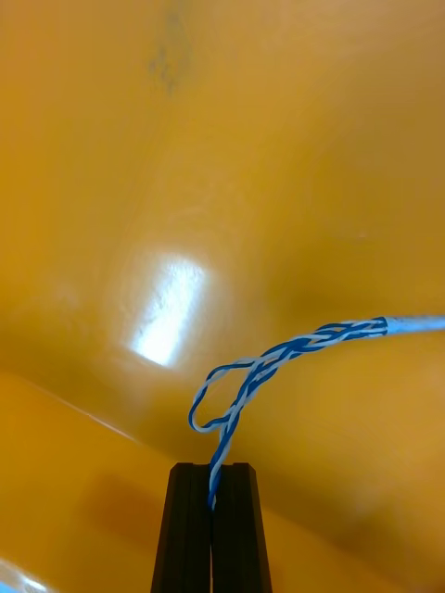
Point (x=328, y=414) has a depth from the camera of 14.9 centimetres.
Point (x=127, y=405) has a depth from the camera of 17.5 centimetres.
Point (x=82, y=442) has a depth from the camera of 16.6 centimetres.
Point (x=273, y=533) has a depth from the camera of 17.1 centimetres.
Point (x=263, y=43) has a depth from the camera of 10.4 centimetres.
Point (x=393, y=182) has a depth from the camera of 11.0 centimetres.
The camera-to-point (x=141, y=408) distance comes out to 17.3 centimetres.
